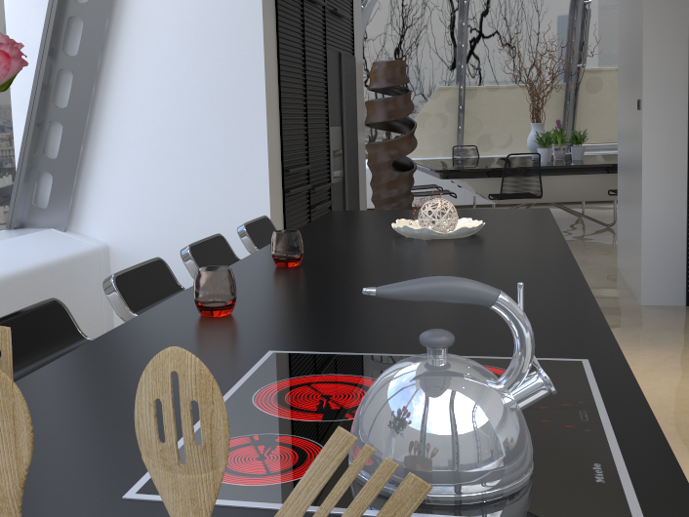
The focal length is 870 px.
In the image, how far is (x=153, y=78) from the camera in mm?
4707

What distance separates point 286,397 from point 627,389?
515 mm

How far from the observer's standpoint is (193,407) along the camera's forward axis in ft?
4.26

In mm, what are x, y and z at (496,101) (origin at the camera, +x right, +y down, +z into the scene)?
(2175, -2252, 12480)

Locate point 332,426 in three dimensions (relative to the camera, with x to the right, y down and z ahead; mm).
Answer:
(-17, 231, 1202)

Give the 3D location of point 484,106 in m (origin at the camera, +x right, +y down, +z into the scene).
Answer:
(2.01, -2.19, 12.50)

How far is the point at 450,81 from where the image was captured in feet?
40.6

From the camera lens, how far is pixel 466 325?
1.78 meters

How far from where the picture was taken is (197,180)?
475 centimetres

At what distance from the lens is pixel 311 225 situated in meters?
3.56

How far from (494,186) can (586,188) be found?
1012mm

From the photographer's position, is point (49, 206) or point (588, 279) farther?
point (588, 279)

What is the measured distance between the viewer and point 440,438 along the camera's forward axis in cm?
97

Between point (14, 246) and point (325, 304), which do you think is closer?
point (325, 304)

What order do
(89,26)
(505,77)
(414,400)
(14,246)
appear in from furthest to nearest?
(505,77) → (89,26) → (14,246) → (414,400)

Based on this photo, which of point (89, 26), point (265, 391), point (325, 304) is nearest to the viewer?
point (265, 391)

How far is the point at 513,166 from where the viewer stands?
8720 millimetres

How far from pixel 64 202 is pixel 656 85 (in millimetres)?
3774

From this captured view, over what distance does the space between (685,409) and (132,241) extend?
9.72 feet

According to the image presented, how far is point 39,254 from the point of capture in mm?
4357

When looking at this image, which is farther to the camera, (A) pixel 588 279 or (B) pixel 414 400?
(A) pixel 588 279

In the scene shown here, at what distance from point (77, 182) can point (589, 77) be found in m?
9.28

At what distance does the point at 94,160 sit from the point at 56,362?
138 inches
